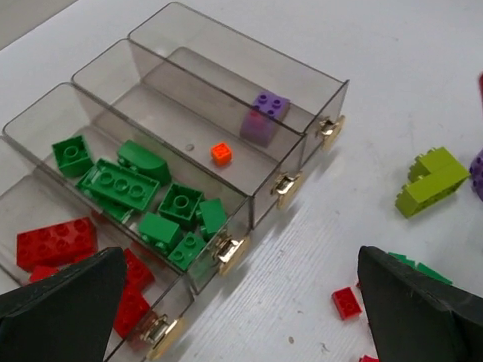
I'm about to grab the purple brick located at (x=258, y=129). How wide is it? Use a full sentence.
From the image, the width of the purple brick located at (x=258, y=129) is estimated at 0.028 metres.
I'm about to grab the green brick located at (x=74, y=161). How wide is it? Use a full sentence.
From the image, the width of the green brick located at (x=74, y=161) is estimated at 0.033 metres.
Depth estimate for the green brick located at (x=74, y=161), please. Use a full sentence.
In this image, the depth of the green brick located at (x=74, y=161) is roughly 0.380 metres.
